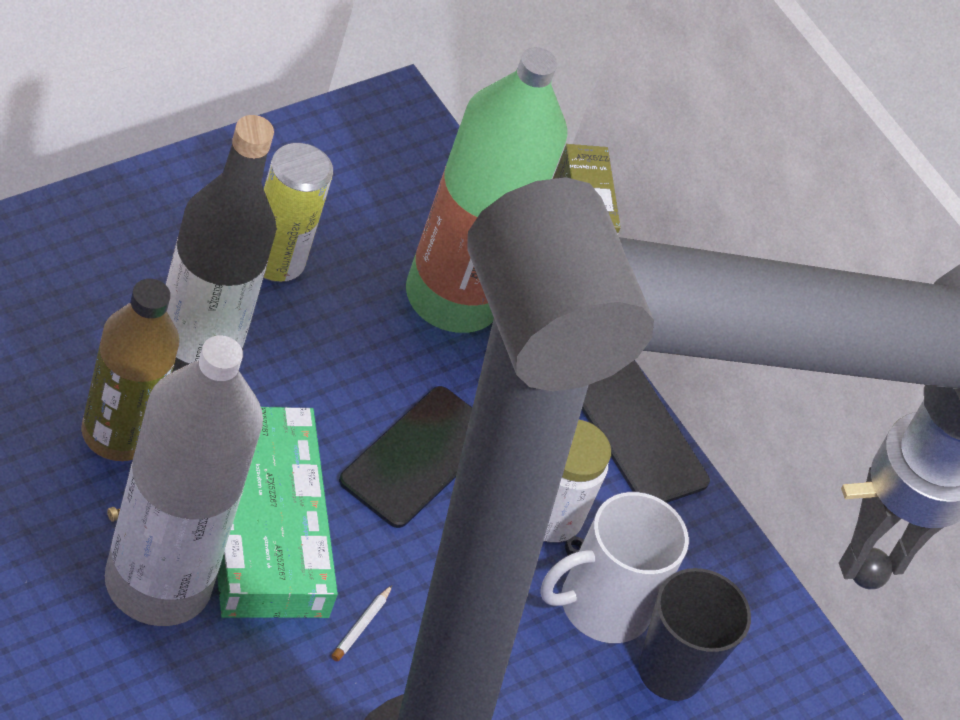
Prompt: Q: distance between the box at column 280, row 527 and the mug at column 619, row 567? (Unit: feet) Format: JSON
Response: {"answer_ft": 0.9}

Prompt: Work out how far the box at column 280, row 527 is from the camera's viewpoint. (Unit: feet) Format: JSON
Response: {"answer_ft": 8.3}

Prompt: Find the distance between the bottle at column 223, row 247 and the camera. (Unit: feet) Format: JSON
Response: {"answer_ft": 8.2}

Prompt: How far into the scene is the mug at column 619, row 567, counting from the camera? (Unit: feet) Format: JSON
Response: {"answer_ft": 8.2}

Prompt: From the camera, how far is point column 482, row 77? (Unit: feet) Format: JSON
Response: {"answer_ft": 12.8}

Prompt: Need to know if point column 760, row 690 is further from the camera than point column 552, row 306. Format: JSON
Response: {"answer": true}

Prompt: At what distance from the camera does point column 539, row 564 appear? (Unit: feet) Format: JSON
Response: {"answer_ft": 8.6}

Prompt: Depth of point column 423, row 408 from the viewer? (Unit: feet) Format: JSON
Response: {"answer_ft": 8.8}

